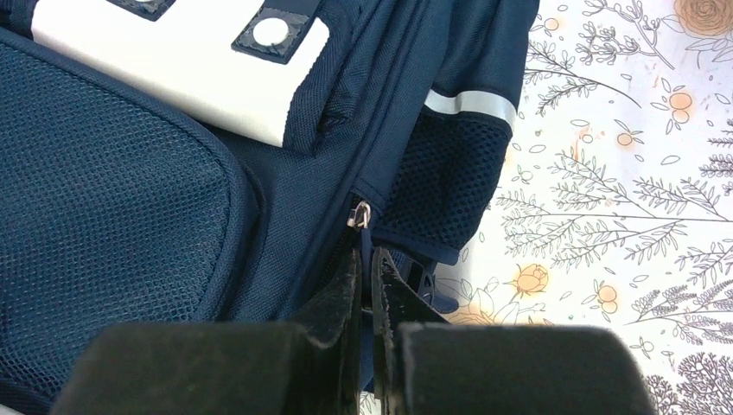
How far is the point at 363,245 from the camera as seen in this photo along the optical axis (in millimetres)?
137

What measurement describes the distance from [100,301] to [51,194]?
0.127ft

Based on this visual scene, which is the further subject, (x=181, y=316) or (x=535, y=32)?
(x=535, y=32)

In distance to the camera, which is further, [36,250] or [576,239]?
[576,239]

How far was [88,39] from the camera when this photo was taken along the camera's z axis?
13.3 centimetres

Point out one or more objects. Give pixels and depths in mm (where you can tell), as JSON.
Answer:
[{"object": "mesh side pocket", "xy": [441, 185]}, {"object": "metal zipper slider", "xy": [359, 213], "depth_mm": 139}]

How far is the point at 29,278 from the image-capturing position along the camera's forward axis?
119mm

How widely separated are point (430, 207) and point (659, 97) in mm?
191

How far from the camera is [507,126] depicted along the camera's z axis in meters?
0.165

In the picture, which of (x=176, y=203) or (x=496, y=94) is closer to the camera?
(x=176, y=203)

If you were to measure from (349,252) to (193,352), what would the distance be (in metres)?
0.107

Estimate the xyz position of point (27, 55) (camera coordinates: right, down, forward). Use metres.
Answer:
(-0.120, -0.054, 0.129)

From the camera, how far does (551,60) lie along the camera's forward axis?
0.245m

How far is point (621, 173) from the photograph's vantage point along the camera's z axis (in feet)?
0.761

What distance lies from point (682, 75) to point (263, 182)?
10.64 inches

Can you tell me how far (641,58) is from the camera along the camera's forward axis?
0.785 feet

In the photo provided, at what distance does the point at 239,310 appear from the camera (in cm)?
12.4

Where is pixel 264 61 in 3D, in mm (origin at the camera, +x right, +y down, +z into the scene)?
(-36, -51, 127)
